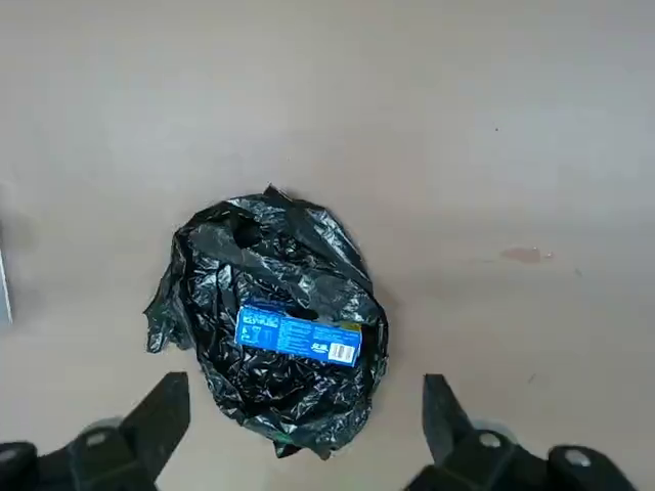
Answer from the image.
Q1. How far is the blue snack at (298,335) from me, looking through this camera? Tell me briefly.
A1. Roughly 56.3 centimetres.

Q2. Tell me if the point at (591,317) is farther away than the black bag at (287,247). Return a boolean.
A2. true

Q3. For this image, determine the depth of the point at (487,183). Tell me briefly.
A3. Depth: 58.4 centimetres.

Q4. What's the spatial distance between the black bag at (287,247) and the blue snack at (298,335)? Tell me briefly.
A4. Around 13.3 centimetres, point to point.

